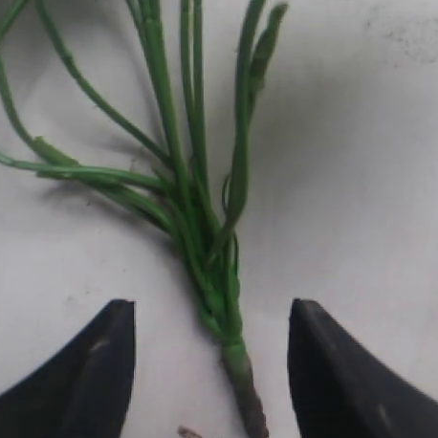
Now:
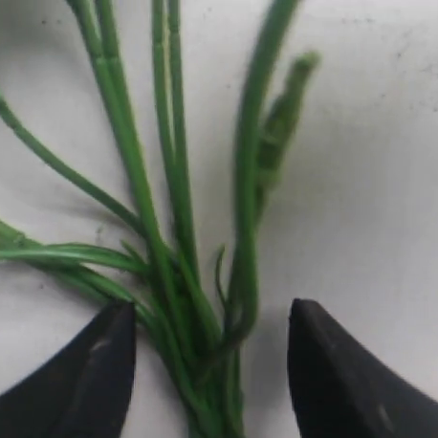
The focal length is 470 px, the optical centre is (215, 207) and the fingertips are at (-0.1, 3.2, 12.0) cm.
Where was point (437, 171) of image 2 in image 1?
[396, 113]
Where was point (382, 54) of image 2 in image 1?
[355, 24]
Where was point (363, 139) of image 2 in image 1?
[339, 87]
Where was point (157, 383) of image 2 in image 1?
[175, 281]
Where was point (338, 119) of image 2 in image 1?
[320, 70]
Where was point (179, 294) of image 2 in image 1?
[194, 206]
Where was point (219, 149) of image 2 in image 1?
[226, 99]
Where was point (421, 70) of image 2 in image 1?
[385, 35]
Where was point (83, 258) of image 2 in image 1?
[121, 176]
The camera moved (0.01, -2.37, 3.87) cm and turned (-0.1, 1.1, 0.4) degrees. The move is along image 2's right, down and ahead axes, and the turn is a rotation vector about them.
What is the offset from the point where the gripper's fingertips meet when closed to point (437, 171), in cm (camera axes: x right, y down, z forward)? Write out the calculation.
Same point in image 1: (396, 113)
Lens distortion: small
Corrected for the turn = (396, 113) rotated by (0.1, -1.1, -0.4) degrees = (385, 112)
Shift in y = 112 - 171 = -59 px
Pixels from centre = 112 - 207 = -95 px
Depth = (focal length × move down - pixels from centre × move ahead) / shift = (470 × (-2.37) - (-95) × 3.87) / (-59) = (-1113.9 - (-367.65)) / (-59) = -746.25 / (-59) = 12.6 cm
Right of the camera = (x - centre x) × depth / focal length = (437 - 215) × 12.6 / 470 = 6.0 cm
Down from the camera = (y - centre y) × depth / focal length = (171 - 207) × 12.6 / 470 = -1.0 cm
From the fingertips = (right, down, depth) - fingertips = (6.0, -1.0, 12.6) - (-0.1, 3.2, 12.0) = (6.1, -4.2, 0.6) cm
Would the fingertips close on that exact spot? no
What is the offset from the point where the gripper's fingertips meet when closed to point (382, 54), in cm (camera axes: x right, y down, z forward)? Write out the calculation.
Same point in image 1: (355, 24)
Lens distortion: small
Corrected for the turn = (355, 24) rotated by (0.1, -1.1, -0.4) degrees = (344, 23)
Shift in x = 344 - 382 = -38 px
Pixels from centre = 344 - 215 = 129 px
Depth = (focal length × move right - pixels from centre × move ahead) / shift = (470 × 0.01 - 129 × 3.87) / (-38) = (4.7 - 499.23) / (-38) = -494.53 / (-38) = 13.0 cm
Right of the camera = (x - centre x) × depth / focal length = (382 - 215) × 13.0 / 470 = 4.6 cm
Down from the camera = (y - centre y) × depth / focal length = (54 - 207) × 13.0 / 470 = -4.2 cm
From the fingertips = (right, down, depth) - fingertips = (4.6, -4.2, 13.0) - (-0.1, 3.2, 12.0) = (4.7, -7.4, 1.0) cm
Would the fingertips close on that exact spot? no
